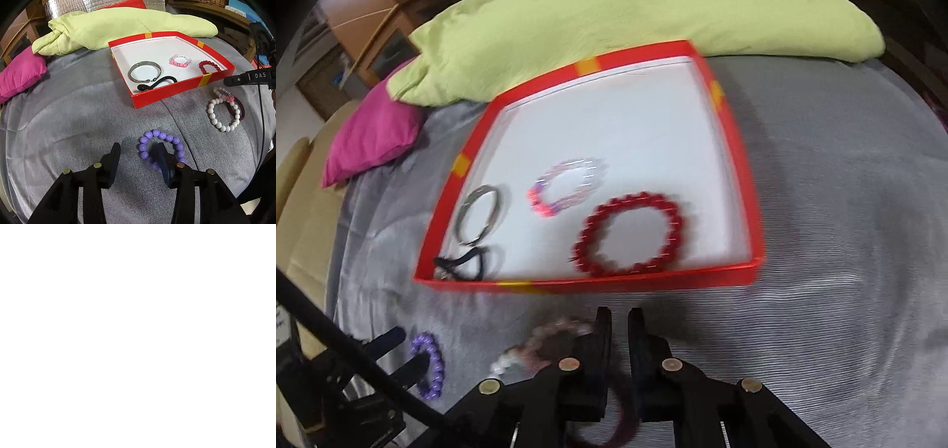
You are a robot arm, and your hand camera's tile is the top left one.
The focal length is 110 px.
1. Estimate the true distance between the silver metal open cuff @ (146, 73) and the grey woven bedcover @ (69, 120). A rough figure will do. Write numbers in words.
seventeen centimetres
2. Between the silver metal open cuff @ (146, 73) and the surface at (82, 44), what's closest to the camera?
the silver metal open cuff @ (146, 73)
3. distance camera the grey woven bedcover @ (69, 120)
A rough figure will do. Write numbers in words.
seventeen centimetres
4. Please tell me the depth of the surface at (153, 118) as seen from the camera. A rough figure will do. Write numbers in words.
fifteen centimetres
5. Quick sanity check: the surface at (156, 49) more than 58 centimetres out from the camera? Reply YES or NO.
NO
